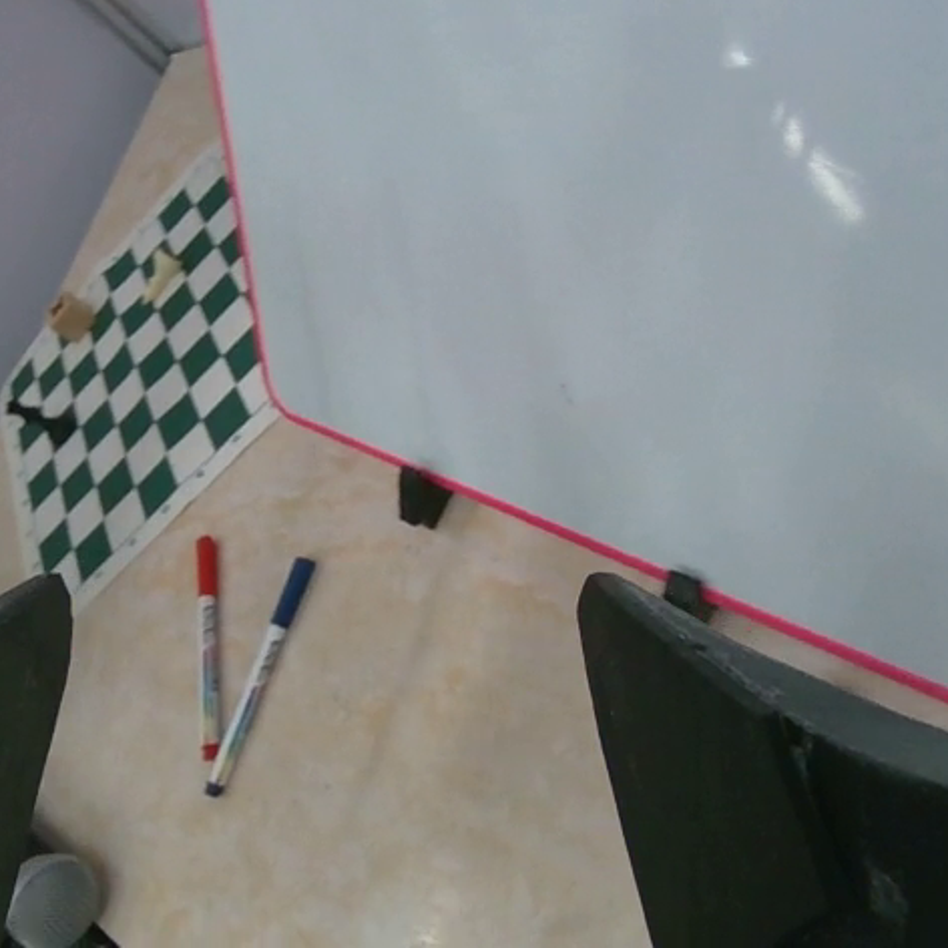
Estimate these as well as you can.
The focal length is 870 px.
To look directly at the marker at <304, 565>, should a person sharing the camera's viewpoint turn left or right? left
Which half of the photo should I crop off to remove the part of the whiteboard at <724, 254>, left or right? right
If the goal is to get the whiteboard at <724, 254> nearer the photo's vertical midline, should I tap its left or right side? right
